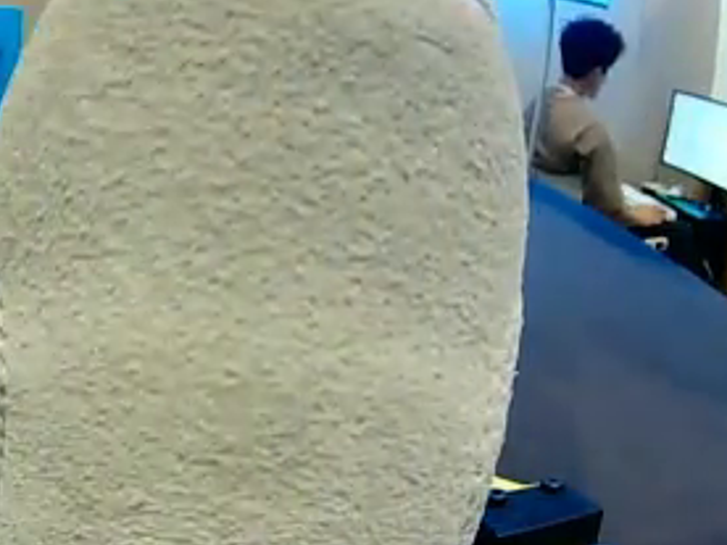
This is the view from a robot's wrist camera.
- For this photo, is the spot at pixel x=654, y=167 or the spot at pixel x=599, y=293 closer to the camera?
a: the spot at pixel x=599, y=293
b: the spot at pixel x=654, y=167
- a
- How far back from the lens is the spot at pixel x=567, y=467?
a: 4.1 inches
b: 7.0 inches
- b
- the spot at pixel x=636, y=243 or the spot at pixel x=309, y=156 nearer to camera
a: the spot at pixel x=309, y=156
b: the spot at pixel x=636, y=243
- a
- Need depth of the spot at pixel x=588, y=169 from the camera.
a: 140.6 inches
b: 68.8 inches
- b
